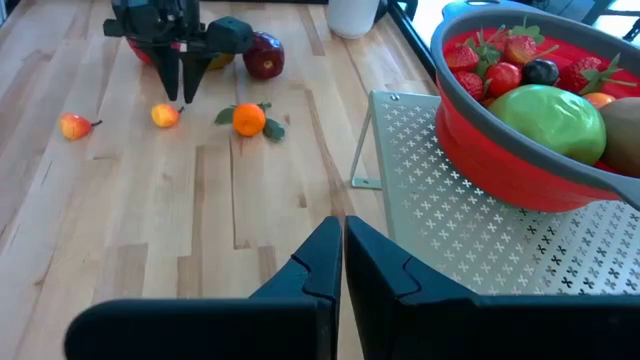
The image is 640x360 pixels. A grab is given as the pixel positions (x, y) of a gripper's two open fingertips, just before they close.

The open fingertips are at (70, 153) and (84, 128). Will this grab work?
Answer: No

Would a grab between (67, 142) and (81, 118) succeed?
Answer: Yes

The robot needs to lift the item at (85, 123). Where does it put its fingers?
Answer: [[54, 138], [98, 121]]

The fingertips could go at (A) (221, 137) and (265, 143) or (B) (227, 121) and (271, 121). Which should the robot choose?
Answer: B

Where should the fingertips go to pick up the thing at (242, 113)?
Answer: [[225, 125], [273, 128]]

